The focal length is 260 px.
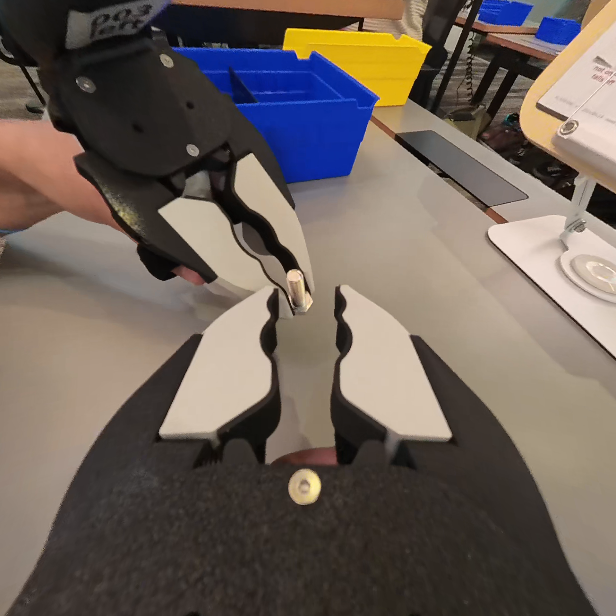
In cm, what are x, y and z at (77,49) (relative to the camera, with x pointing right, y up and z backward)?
(-9.2, 10.3, -10.3)

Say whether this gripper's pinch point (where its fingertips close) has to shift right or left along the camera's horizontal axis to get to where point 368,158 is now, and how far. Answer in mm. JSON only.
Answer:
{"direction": "right", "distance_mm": 105}

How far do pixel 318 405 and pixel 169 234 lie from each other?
0.512ft

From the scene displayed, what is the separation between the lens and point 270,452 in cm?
18.1

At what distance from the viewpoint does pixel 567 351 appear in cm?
25.3

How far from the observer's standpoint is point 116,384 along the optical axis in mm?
198

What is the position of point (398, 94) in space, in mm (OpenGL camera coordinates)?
(207, 486, -589)

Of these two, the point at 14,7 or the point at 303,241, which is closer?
the point at 14,7

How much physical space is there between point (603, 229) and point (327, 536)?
57.3 centimetres

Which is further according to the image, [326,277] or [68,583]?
[326,277]

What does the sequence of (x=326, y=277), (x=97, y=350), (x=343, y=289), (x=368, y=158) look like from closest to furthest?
(x=343, y=289)
(x=97, y=350)
(x=326, y=277)
(x=368, y=158)

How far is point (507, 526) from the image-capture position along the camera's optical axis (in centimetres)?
4.8

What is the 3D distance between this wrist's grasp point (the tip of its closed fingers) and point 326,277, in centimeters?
14.1

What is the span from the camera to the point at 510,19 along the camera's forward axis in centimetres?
189.3

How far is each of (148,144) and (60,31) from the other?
0.123ft

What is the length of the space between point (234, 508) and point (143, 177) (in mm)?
135

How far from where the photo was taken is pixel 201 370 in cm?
7.8

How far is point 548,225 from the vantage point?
37.0 cm

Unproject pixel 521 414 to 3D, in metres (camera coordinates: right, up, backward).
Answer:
(0.175, -0.088, -0.212)

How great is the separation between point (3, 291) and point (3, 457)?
0.154m

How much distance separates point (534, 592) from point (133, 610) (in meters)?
0.058

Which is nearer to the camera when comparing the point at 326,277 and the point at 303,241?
the point at 303,241

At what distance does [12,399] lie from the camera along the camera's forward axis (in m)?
0.186

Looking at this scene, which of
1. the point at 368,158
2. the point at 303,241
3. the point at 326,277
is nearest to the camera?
the point at 303,241

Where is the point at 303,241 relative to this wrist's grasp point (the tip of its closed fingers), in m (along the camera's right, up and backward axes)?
(-0.003, 0.034, -0.026)

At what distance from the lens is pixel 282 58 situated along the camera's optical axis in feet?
1.344

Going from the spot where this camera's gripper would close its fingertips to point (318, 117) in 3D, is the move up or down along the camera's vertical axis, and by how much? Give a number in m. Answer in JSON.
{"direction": "up", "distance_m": 0.217}
